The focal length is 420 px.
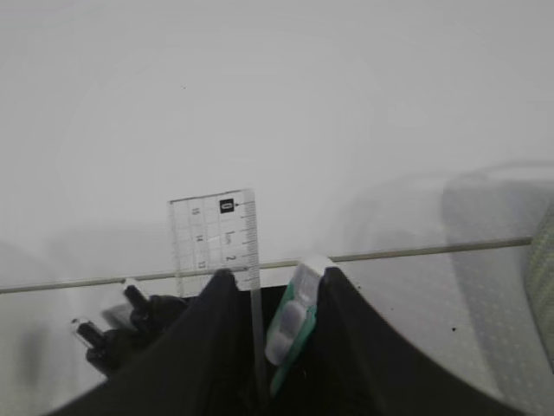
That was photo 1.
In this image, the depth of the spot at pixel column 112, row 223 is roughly thirty centimetres.
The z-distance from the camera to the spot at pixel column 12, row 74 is forty centimetres.
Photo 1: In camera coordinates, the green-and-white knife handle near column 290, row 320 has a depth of fifteen centimetres.
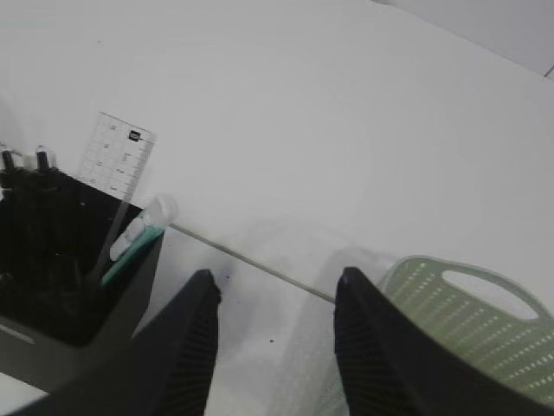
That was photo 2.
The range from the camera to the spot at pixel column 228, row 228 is thirty-six centimetres.
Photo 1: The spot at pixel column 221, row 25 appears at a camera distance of forty-six centimetres.
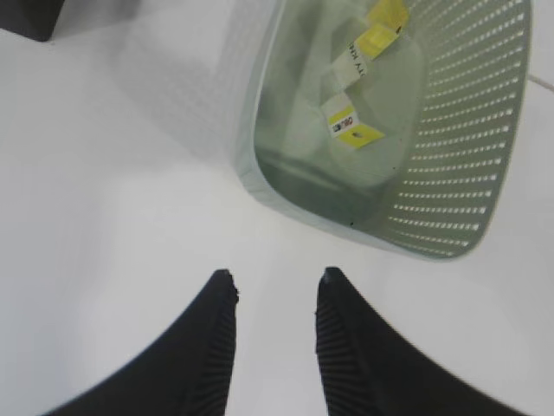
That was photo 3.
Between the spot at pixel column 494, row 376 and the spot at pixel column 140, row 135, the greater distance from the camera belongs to the spot at pixel column 494, row 376.
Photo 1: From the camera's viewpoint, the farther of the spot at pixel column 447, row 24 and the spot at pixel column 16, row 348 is the spot at pixel column 447, row 24.
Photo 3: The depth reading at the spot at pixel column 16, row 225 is twenty-five centimetres.
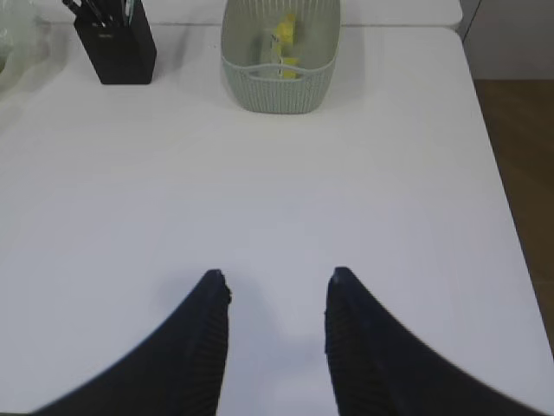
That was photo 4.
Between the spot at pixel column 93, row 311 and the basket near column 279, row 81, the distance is thirty-four centimetres.
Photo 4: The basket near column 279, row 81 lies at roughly fifty-three centimetres from the camera.
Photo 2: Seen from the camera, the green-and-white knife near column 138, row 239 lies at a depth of twenty-two centimetres.
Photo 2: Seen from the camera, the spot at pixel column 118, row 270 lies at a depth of twenty-three centimetres.
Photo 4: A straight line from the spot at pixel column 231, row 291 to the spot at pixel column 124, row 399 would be forty-two centimetres long.
